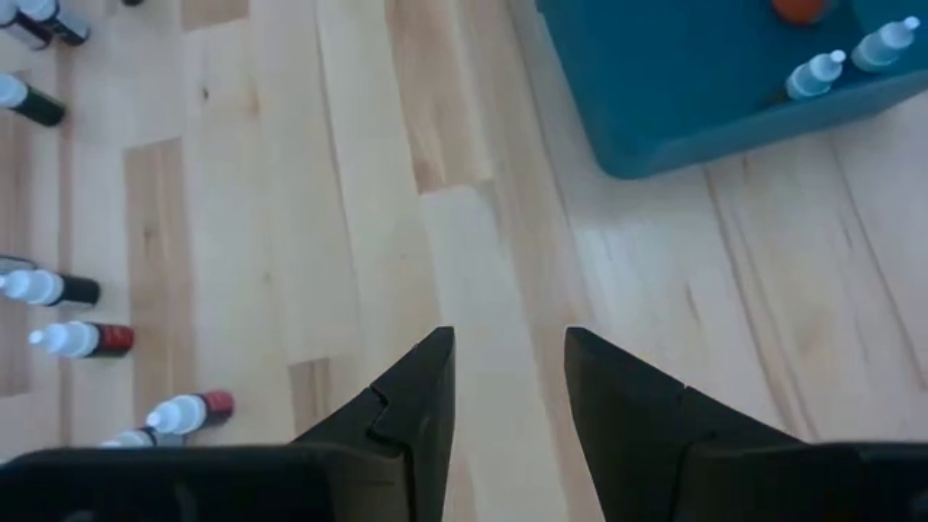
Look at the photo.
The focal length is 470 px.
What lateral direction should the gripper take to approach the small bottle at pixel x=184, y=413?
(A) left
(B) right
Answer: A
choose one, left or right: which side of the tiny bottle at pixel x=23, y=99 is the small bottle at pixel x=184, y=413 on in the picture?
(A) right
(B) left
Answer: A
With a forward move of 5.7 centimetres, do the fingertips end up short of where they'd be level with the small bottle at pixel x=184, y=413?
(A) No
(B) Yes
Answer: B
